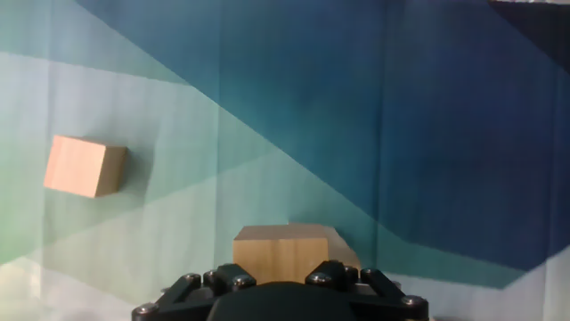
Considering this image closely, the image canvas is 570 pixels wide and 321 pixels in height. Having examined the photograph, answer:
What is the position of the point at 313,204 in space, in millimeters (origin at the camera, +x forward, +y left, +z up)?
(510, -32, -61)

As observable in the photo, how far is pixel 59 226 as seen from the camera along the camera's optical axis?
50.8 centimetres

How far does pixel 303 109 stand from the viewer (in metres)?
0.509

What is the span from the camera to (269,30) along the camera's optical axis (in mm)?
508

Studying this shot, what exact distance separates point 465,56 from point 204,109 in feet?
1.102

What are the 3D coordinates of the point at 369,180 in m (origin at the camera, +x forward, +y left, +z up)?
(0.510, -0.103, -0.030)

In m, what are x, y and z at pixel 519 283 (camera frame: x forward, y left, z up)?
(0.512, -0.293, -0.161)

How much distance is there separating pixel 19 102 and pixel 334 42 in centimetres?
40.3

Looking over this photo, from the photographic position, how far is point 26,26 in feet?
1.657

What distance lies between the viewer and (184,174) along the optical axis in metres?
0.508

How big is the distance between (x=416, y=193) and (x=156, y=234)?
332mm

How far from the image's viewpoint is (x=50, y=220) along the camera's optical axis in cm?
50.7

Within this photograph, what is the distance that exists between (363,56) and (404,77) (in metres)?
0.058

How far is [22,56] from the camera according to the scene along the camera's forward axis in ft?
1.659

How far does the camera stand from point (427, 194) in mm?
510

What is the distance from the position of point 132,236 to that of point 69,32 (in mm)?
267

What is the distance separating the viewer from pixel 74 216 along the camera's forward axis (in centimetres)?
50.8

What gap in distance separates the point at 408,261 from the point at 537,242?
16.5 cm
